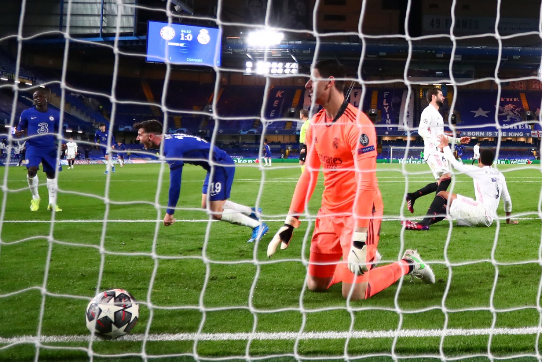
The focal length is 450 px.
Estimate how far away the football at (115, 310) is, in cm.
253.3
